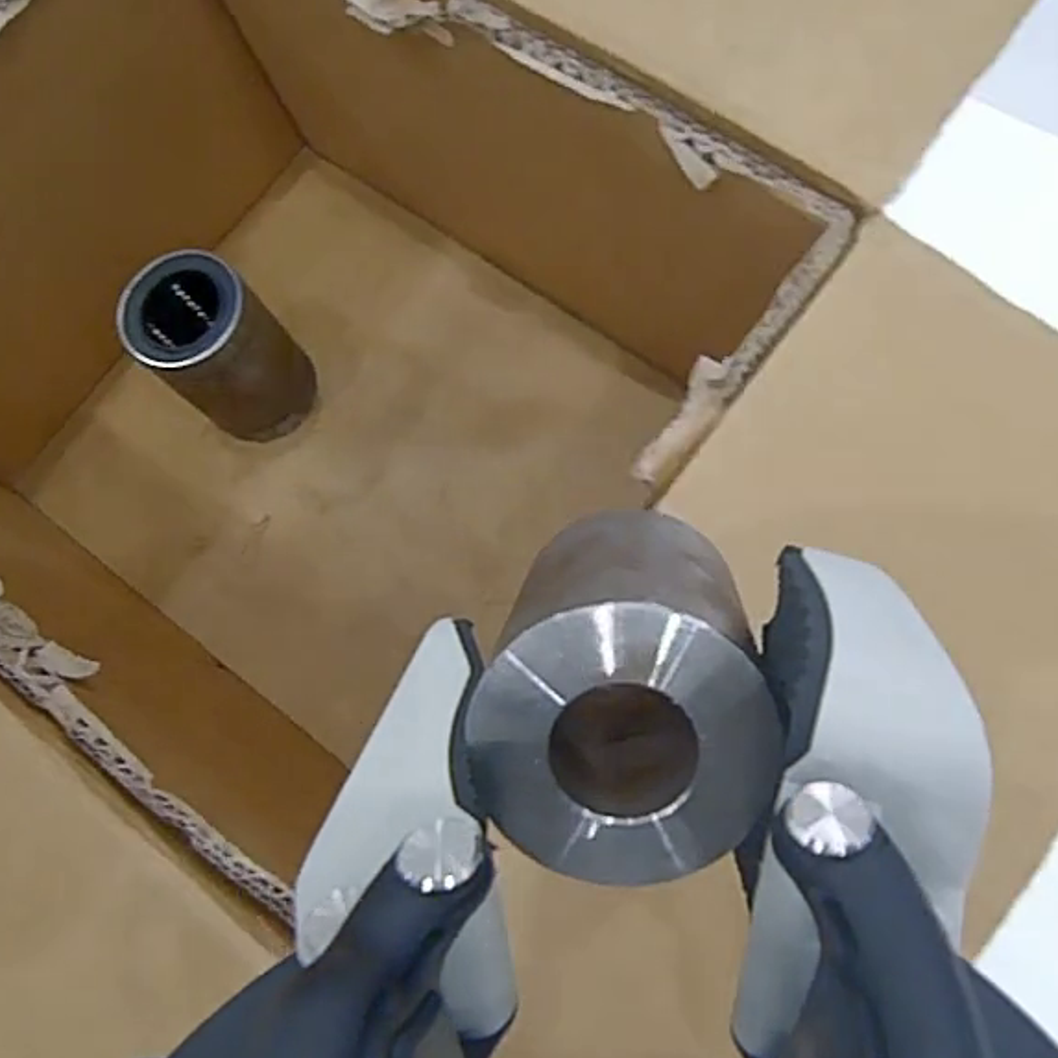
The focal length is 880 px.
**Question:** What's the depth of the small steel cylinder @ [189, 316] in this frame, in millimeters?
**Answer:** 358 millimeters

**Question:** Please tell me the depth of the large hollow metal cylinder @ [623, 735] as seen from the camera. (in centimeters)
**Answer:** 10.0 centimeters

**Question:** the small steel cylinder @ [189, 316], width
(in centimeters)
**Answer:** 4.9 centimeters

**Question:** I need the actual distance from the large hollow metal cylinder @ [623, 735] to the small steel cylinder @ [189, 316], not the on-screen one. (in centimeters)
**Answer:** 34.9 centimeters

